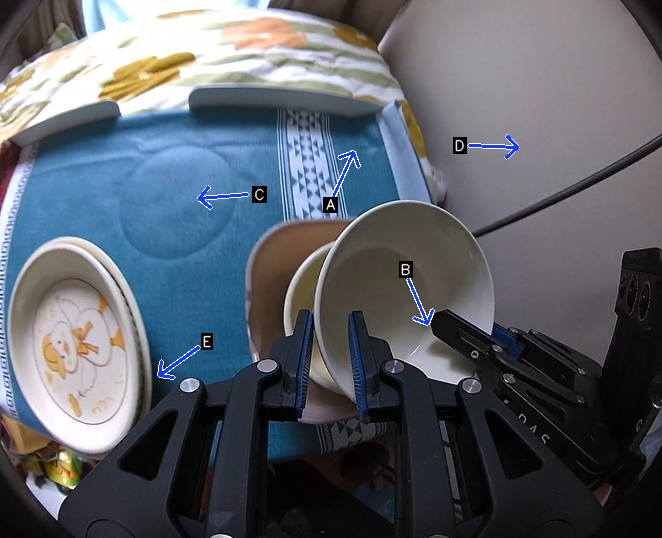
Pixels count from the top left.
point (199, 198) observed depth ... 225 mm
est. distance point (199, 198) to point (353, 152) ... 191 mm
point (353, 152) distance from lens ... 303 mm
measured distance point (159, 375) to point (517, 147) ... 771 mm
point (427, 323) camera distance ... 162 mm
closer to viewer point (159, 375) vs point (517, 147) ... point (159, 375)
